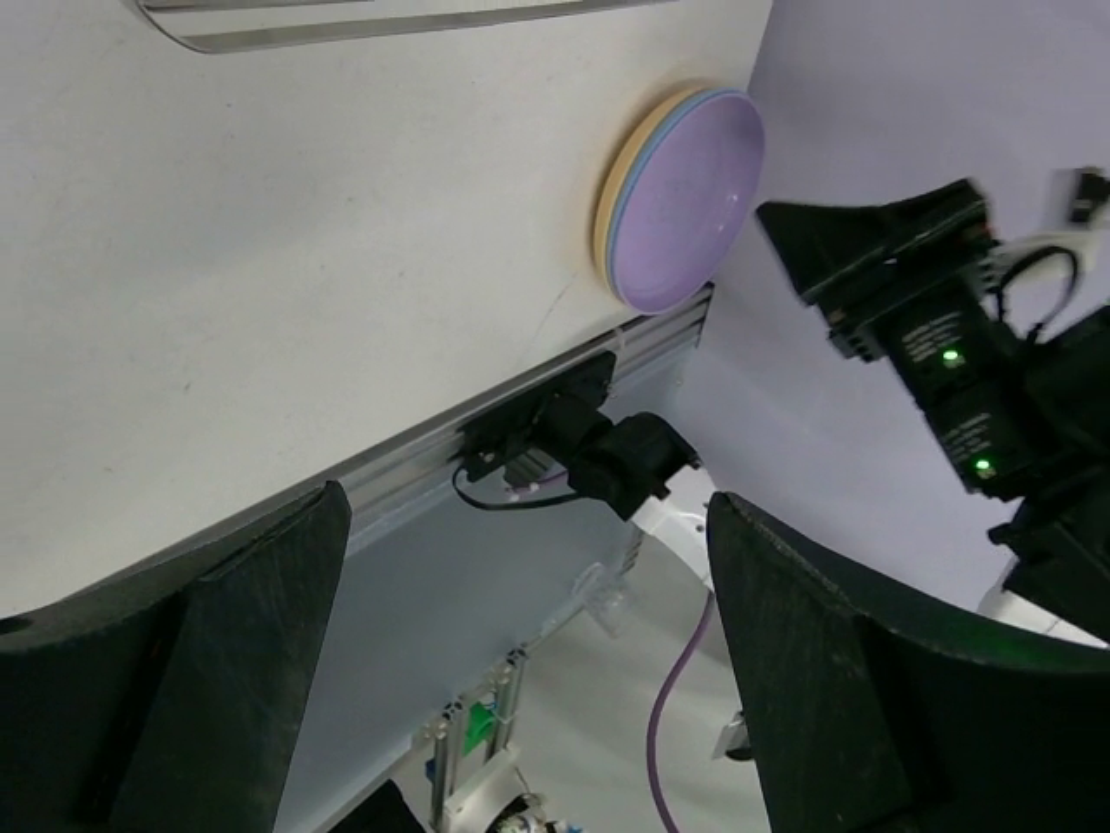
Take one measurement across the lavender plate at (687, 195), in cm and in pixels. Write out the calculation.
Actual size ≈ 19.3 cm
Edge pixels: (625, 301), (747, 98)
Apparent size = √((747 − 625)² + (301 − 98)²) = 237 px
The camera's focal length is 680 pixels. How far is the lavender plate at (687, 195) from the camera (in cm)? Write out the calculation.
Distance = focal length × actual size ÷ apparent size = 680 × 19.3 ÷ 237 = 55.4 cm
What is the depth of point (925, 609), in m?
0.082
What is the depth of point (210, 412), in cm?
39.2
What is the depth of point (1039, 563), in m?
0.332
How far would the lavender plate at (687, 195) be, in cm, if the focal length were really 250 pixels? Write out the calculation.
Distance = focal length × actual size ÷ apparent size = 250 × 19.3 ÷ 237 = 20.4 cm
